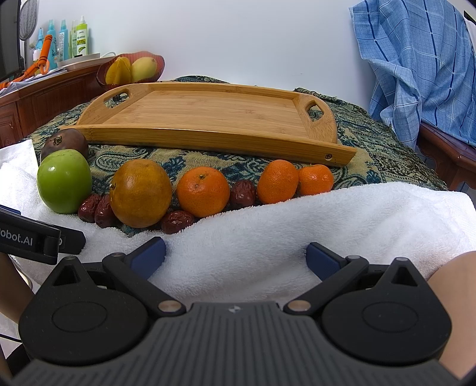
Input: In a copy of this image mirrored left-to-right, is the dark purple fruit located at column 68, row 138 to the left or right of the tangerine located at column 204, row 188?
Output: right
Input: If image x increased to the left instead, would the x of the dark purple fruit located at column 68, row 138 minus the x of the tangerine located at column 204, row 188 be positive or negative?
Output: positive
Input: If the red basket located at column 103, row 70 gets towed away from the middle of the image, which side goes first, left or right?
Output: left
Input: Moving the red basket located at column 103, row 70 which way, right or left, would make it more off-centre in the picture?
Output: left
